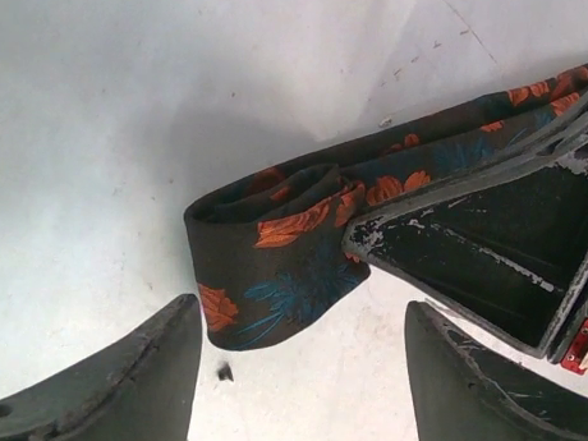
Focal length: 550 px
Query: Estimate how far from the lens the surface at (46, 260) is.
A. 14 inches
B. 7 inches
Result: B.
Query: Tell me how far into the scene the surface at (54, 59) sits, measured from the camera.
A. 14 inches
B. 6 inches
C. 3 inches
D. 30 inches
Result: B.
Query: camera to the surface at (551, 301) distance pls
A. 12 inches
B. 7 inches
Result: B.
